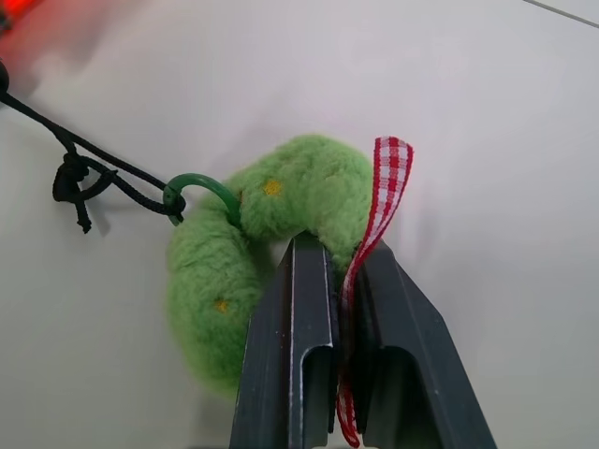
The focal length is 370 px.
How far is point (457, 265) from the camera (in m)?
0.110
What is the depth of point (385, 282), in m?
0.069
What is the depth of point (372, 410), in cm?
6.4
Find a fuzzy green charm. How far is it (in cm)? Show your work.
Position in the image: (311, 186)
Edges: (178, 341), (350, 148)
Size in pixels = √((350 - 178)² + (341 - 148)²) = 259 px
Real size ≈ 6.1 cm
Distance from the camera = focal length × real size / size in pixels = 370 × 6.1 / 259 = 8.7 cm
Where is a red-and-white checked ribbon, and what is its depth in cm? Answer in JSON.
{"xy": [394, 153], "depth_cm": 7.2}
